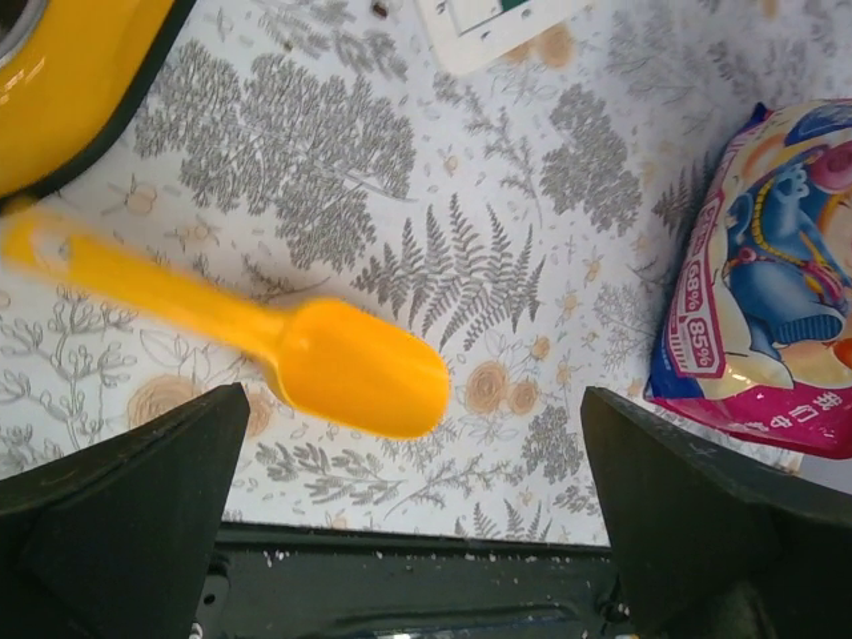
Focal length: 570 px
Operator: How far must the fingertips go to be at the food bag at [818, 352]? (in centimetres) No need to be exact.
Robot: 36cm
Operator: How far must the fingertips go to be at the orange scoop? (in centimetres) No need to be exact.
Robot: 15cm
